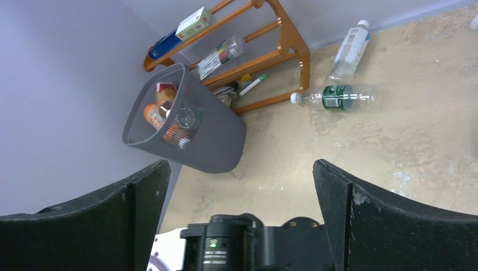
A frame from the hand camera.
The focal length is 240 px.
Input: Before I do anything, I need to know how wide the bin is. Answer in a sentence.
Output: Measured across, the bin comes to 0.231m.
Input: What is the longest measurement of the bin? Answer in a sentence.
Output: The longest measurement of the bin is around 0.360m.
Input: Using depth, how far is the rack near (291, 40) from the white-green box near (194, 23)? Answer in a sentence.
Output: From the rack near (291, 40) to the white-green box near (194, 23) it is 0.275m.
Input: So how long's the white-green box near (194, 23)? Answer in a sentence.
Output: In real life, the white-green box near (194, 23) is about 0.123m long.
